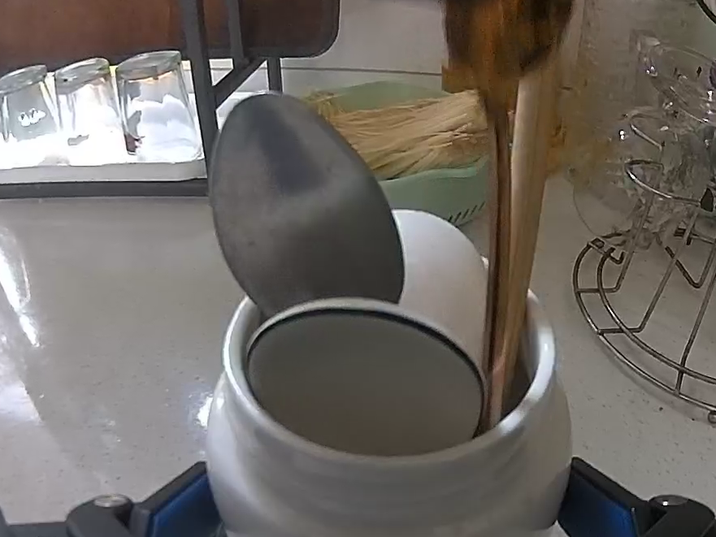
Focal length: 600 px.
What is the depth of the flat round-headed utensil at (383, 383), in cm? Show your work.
Physical span ≈ 3.8 cm
Opposite edges: (245, 363), (483, 399)
Span in pixels = √((483 - 245)² + (399 - 363)²) = 241 px
Distance = focal length · physical span / span in pixels = 600 · 3.8 / 241 = 9.5 cm
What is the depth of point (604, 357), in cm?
28.8
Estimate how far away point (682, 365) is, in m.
0.27
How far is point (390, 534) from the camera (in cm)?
9.0
